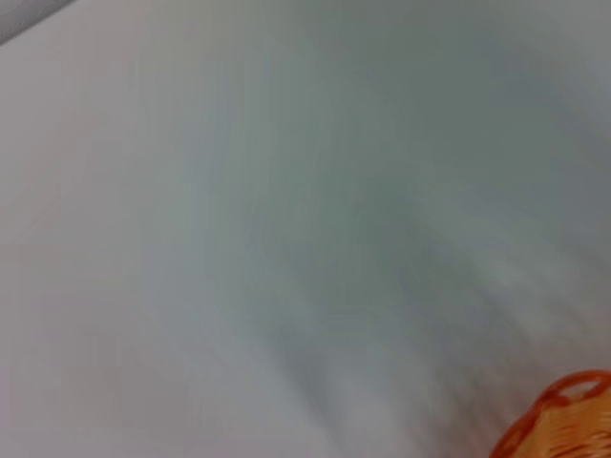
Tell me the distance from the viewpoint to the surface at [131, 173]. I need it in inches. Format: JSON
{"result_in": 10.2}

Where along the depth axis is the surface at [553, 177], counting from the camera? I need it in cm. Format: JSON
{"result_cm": 26.8}

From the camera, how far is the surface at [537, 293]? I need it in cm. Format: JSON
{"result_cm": 25.2}

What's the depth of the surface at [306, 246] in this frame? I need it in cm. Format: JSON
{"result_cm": 25.4}

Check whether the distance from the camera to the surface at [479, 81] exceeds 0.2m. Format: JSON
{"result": true}

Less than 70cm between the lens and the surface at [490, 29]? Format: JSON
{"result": true}

